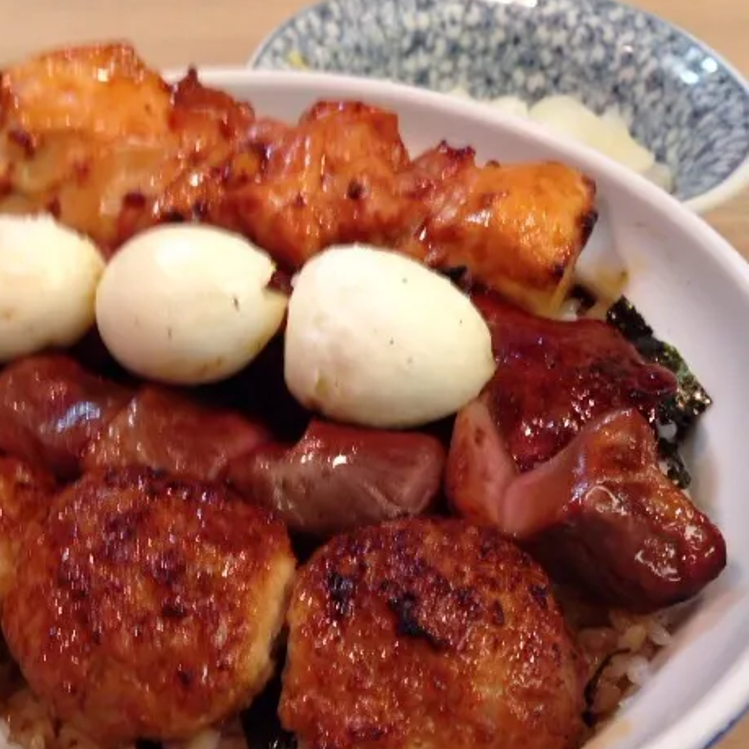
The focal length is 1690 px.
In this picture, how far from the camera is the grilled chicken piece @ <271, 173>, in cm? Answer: The z-distance from the camera to the grilled chicken piece @ <271, 173> is 27 cm.
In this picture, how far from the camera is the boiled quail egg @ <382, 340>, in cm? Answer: The z-distance from the camera to the boiled quail egg @ <382, 340> is 24 cm.
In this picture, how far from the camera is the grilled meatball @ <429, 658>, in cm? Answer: The z-distance from the camera to the grilled meatball @ <429, 658> is 22 cm.
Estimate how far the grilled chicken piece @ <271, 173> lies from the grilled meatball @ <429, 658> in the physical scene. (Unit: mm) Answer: distance from the grilled meatball @ <429, 658> to the grilled chicken piece @ <271, 173> is roughly 88 mm
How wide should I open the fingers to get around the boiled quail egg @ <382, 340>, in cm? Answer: The real width of the boiled quail egg @ <382, 340> is roughly 3 cm.
